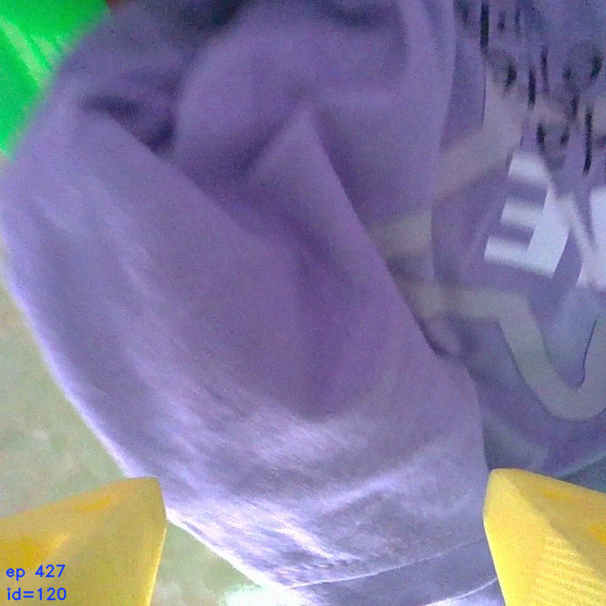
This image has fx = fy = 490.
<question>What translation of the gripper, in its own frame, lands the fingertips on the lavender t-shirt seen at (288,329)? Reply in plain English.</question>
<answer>The TCP reaches the lavender t-shirt seen at (288,329) after a tool-frame translation of 0.8 centimeters left, 1.9 centimeters up and 3.2 centimeters forward.</answer>
